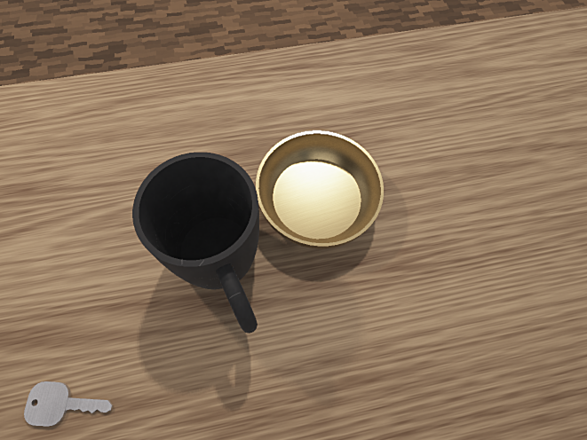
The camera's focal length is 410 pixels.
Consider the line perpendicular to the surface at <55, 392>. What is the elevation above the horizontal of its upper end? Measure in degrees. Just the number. 90
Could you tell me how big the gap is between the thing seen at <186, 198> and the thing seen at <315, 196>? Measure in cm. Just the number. 0.8
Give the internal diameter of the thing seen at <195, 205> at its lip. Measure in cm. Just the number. 6.3
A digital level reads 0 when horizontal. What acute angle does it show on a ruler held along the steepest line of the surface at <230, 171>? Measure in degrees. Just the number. 89
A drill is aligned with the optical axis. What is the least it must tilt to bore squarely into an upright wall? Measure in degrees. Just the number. 69
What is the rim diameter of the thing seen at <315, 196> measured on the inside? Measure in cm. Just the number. 9.1
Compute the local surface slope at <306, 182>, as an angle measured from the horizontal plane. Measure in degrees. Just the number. 0
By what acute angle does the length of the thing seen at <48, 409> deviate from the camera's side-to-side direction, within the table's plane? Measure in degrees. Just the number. 3
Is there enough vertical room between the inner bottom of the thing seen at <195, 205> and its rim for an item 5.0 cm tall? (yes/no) yes
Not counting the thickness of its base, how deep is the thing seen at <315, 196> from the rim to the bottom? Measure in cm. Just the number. 2.2
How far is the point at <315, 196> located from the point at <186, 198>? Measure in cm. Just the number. 10.1
